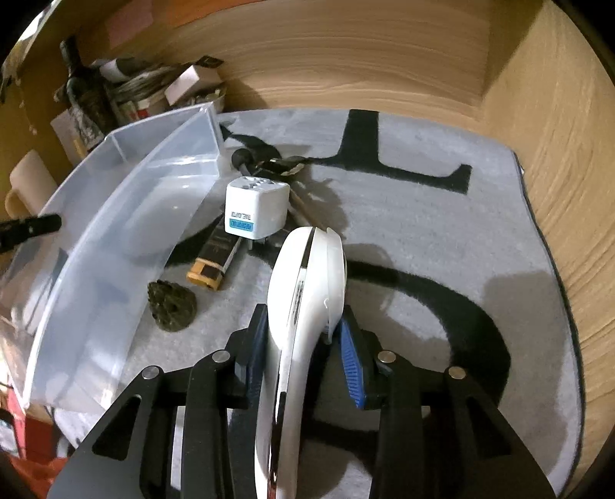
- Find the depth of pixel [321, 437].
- ~90 mm
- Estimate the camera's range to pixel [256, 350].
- ~81 mm
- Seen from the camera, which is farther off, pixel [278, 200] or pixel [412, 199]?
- Pixel [412, 199]
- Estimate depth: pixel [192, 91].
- ~286 mm
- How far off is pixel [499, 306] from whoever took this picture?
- ~115 mm
